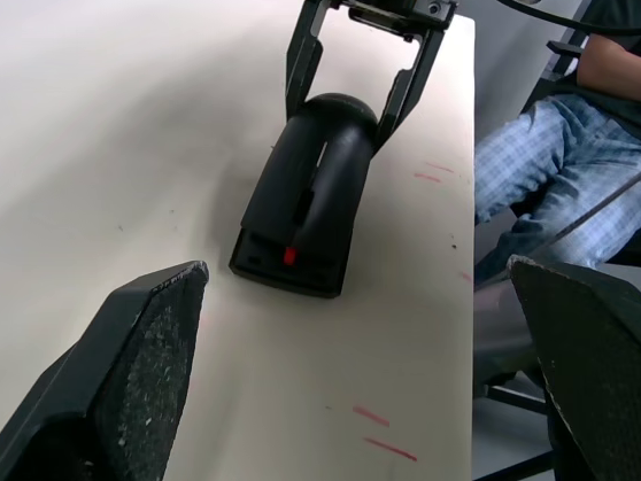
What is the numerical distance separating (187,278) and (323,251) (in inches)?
5.18

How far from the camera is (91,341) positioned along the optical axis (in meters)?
0.07

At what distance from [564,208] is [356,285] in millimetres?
789

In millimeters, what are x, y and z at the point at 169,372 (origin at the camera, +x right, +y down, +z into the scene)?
(-26, 23, 79)

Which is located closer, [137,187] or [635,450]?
[635,450]

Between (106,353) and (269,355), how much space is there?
142 mm

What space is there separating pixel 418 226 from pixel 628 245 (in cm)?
91.2

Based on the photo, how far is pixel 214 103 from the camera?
348 mm

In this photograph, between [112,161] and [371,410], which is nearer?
[371,410]

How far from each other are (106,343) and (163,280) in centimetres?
1.8

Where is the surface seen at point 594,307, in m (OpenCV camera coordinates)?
(0.045, 0.011, 0.074)

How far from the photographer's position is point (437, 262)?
267 millimetres

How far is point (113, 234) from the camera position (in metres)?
0.23

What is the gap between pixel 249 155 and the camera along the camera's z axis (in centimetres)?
30.7

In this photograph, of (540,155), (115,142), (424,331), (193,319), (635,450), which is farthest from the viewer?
(540,155)

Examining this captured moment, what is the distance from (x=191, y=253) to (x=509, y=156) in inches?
34.16

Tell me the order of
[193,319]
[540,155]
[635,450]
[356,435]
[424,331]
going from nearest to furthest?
1. [635,450]
2. [193,319]
3. [356,435]
4. [424,331]
5. [540,155]

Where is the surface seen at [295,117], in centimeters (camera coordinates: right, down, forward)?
(-1.4, -7.0, 25.5)

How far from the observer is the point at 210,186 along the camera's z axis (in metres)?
0.28

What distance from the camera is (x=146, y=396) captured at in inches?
2.73

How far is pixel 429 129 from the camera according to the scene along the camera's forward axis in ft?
1.28

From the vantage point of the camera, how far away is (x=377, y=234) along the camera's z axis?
275mm
